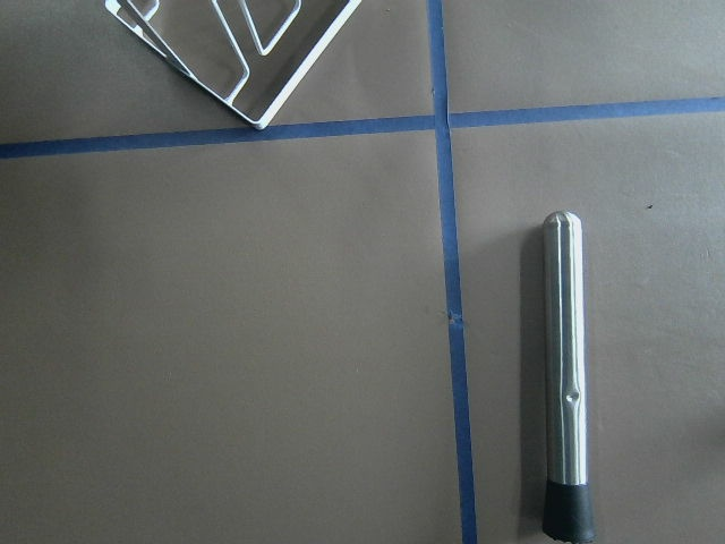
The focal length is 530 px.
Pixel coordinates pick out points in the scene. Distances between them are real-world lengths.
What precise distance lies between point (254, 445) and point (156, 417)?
0.068 m

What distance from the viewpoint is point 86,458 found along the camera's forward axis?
35.4cm

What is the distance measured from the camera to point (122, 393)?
0.355 meters

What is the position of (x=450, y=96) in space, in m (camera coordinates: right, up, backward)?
(0.059, 0.121, -0.359)

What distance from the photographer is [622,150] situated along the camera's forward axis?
14.09 inches

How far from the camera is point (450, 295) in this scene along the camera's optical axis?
35.6 centimetres

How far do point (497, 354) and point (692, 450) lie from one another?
14.7 centimetres

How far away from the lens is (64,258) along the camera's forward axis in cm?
35.7

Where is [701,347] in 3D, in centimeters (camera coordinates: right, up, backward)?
(22.9, -4.9, -35.5)

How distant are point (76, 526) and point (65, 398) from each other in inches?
3.41

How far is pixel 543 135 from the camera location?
0.358 m

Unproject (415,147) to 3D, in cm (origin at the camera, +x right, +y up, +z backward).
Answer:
(3.5, 8.6, -35.8)

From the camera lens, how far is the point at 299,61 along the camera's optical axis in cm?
35.7

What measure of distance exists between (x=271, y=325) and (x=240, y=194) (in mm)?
92

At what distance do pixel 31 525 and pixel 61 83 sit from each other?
30.1cm

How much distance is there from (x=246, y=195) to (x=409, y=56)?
146mm

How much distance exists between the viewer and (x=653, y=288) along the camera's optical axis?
35.6cm

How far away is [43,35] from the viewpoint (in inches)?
14.14
